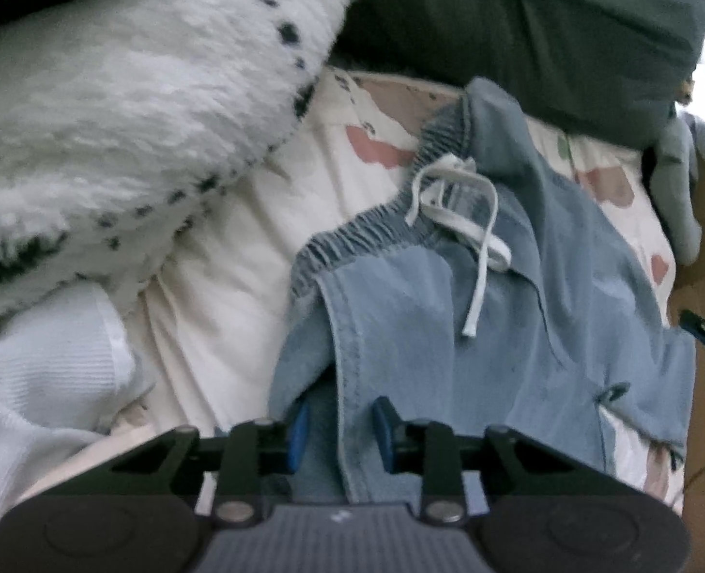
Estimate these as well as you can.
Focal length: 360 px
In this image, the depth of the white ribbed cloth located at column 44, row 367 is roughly 9.2 centimeters.
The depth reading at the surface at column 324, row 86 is 28.5 centimeters.
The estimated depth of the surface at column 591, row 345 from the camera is 29.2 centimeters.
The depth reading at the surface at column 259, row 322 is 20.4 centimeters.
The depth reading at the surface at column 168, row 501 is 5.4 centimeters.
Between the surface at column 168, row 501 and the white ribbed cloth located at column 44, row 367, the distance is 8.5 centimeters.
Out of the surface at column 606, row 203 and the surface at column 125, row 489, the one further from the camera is the surface at column 606, row 203.
